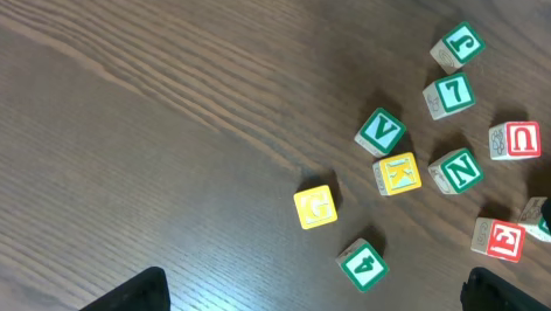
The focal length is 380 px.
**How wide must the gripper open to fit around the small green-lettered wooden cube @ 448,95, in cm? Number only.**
3.8

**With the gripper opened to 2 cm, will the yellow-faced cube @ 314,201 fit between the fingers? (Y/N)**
N

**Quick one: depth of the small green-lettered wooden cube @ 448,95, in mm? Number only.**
327

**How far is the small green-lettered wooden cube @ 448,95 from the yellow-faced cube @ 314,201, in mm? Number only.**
147

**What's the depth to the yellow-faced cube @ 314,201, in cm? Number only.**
31.2

